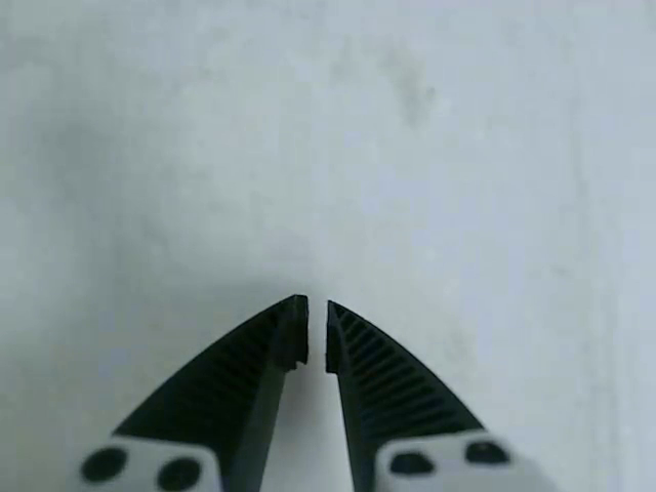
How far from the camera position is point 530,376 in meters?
0.134

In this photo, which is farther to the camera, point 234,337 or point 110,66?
point 110,66

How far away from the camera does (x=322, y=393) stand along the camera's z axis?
0.136 metres

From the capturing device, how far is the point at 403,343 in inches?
5.37

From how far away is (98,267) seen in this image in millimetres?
142

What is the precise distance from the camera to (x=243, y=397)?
0.093 meters

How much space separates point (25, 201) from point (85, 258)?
0.027 metres

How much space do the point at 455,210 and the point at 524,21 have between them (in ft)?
0.211

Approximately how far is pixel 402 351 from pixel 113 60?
0.418 feet

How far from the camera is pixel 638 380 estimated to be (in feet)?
0.433

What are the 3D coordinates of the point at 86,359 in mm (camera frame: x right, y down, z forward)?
(-75, 34, 140)

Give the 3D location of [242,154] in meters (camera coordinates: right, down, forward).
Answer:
(-0.030, -0.029, 0.145)

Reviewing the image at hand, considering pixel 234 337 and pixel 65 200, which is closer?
pixel 234 337

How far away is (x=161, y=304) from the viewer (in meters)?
0.140

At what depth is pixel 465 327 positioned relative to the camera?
0.136 meters

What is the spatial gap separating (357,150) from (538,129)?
5.5cm

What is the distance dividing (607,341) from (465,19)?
4.18 inches

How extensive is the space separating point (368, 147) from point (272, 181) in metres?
0.032

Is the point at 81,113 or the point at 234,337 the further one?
the point at 81,113

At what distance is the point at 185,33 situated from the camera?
0.149m

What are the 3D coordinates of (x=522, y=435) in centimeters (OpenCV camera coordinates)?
(5.3, 5.4, 13.2)
